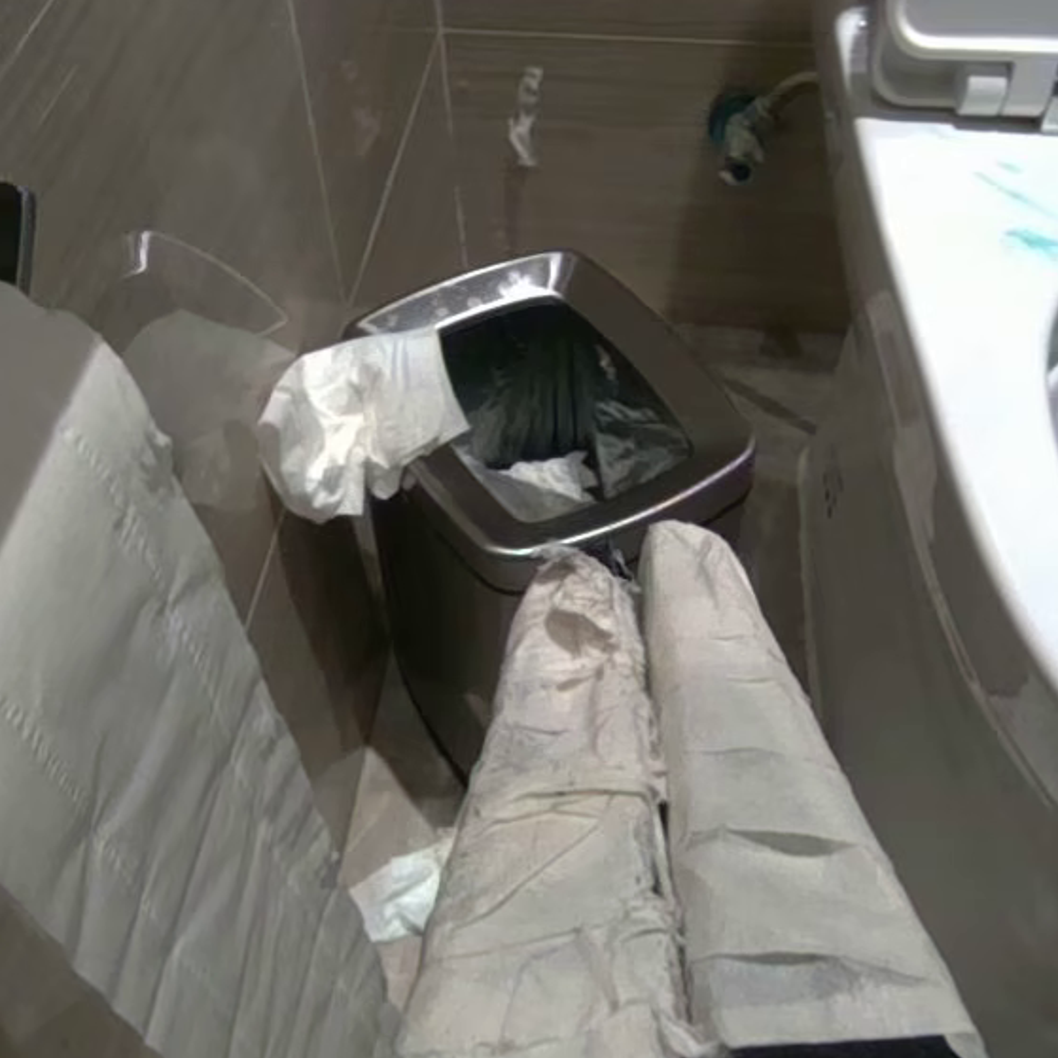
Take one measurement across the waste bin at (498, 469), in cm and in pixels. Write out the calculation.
Real span ~ 22.4 cm
Endpoints: (380, 573), (665, 323)
Span in the image = sqrt((665 - 380)**2 + (573 - 323)**2) = 379 px
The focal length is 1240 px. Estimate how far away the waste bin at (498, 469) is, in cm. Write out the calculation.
Distance = focal length * real span / span in the image = 1240 * 22.4 / 379 = 73.3 cm
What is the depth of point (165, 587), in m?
0.277
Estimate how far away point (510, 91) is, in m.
1.036
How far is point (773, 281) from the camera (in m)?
1.144
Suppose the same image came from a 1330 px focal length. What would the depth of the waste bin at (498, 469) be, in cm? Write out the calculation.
Distance = focal length * real span / span in the image = 1330 * 22.4 / 379 = 78.6 cm
